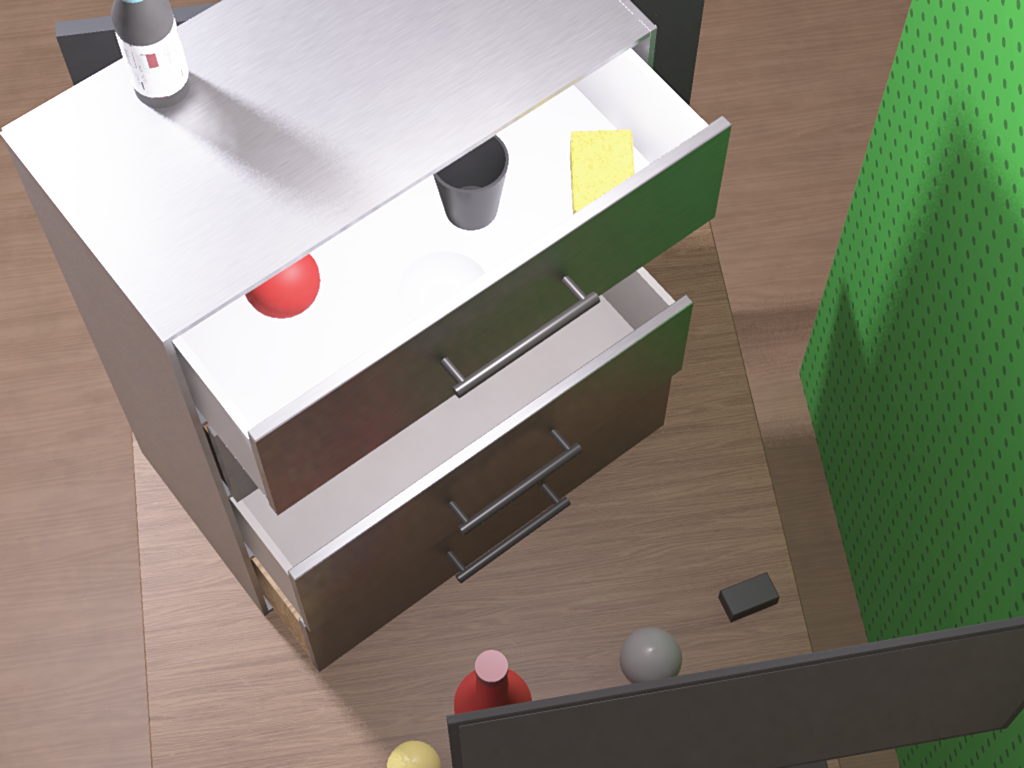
Taking the cup at x=474, y=176 as the reference, the surface at x=806, y=605 is farther away by ninety-seven centimetres.
Taking the surface at x=39, y=193 as the reference, the block at x=748, y=597 is farther away by forty-four centimetres.
From the camera's viewpoint, the farther of the surface at x=365, y=256 and the surface at x=730, y=328 is the surface at x=730, y=328.
Measured from the camera, the ball at x=650, y=655 is one hundred eighty-seven centimetres away.
The 3D distance between the cup at x=474, y=176 and the ball at x=650, y=655 comes to fifty-six centimetres.
From where the picture was taken, the surface at x=270, y=532 is about one hundred eighty-three centimetres away.
